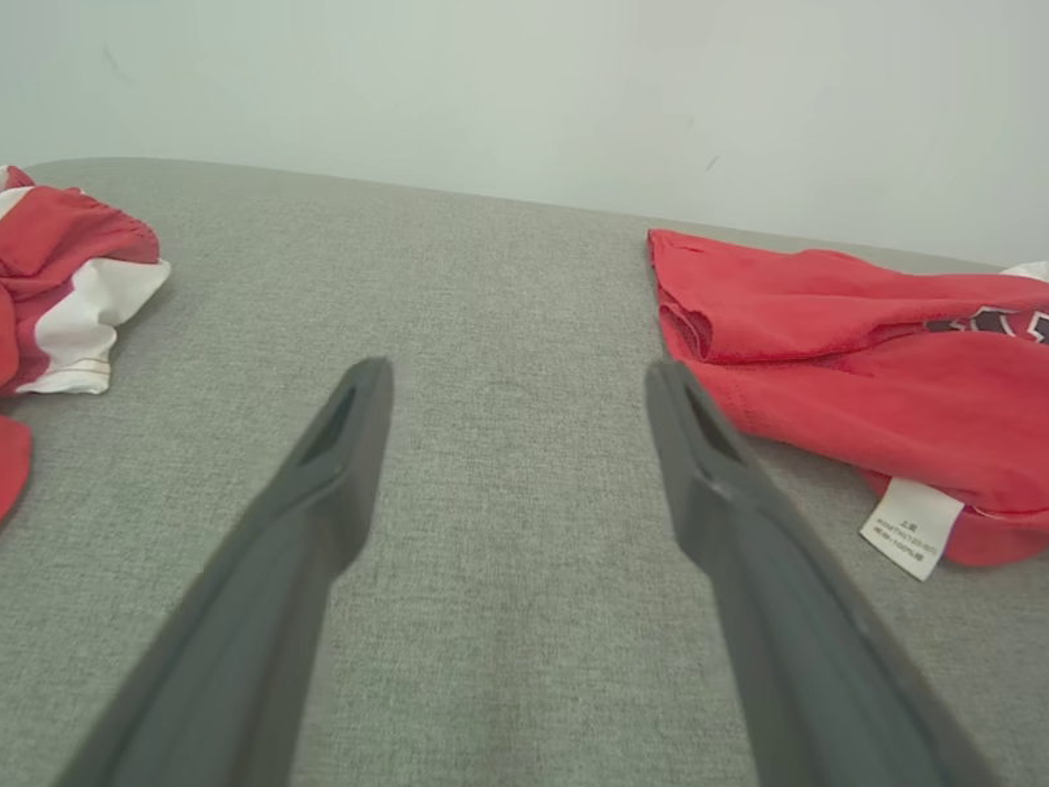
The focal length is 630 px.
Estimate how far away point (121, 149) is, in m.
0.631
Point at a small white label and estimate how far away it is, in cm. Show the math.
Position in the image: (910, 524)
Edges: (891, 559), (935, 488)
Size in pixels = √((935 − 891)² + (559 − 488)²) = 84 px
Actual size ≈ 3.1 cm
Depth = focal length × actual size / size in pixels = 630 × 3.1 / 84 = 23.2 cm
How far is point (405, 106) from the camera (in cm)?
61.2
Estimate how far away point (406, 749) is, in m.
0.162
